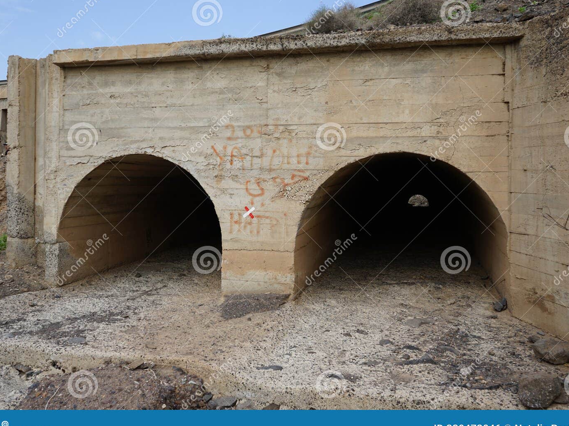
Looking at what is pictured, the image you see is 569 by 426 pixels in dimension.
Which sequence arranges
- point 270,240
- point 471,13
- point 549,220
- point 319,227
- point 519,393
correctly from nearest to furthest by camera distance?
point 519,393 < point 549,220 < point 270,240 < point 319,227 < point 471,13

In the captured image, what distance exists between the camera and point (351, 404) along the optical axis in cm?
382

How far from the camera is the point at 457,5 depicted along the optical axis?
12.7m

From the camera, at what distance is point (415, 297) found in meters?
6.45

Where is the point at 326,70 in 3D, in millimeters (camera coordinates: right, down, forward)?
(595, -2021, 6100)

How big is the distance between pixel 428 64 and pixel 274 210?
9.41ft

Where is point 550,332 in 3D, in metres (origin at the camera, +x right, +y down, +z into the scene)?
(3.06, 1.37, 5.08)

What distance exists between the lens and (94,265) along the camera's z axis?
7780 mm

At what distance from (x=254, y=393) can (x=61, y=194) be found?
489cm

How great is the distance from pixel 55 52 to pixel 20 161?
6.17 feet

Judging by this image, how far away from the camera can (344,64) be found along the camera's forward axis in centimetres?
605

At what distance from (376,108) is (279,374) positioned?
3.70 m

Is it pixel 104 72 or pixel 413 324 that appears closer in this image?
pixel 413 324

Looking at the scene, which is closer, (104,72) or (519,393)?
(519,393)

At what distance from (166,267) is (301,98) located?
4.49 meters

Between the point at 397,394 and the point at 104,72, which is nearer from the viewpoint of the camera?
the point at 397,394

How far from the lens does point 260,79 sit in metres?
6.25

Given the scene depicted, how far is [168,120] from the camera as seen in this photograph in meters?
6.50

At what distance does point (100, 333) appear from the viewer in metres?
5.26

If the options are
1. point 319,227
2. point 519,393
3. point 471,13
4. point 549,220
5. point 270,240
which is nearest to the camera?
point 519,393

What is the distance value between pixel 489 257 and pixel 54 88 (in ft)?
24.8

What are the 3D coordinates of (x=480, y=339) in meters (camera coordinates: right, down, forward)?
(2.25, 1.45, 5.06)

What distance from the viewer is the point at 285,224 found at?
6132mm
